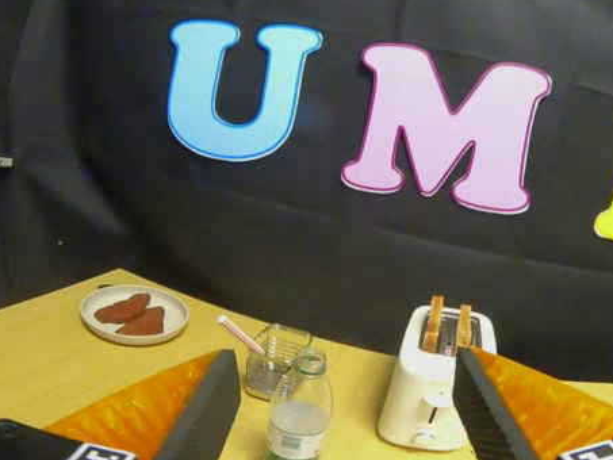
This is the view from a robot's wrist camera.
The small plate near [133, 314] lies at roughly 0.74 metres from the camera.
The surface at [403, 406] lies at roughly 0.47 metres from the camera.
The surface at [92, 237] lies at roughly 1.03 metres from the camera.
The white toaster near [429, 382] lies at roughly 0.45 metres from the camera.
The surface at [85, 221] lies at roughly 1.02 metres from the camera.
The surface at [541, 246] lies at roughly 0.70 metres from the camera.
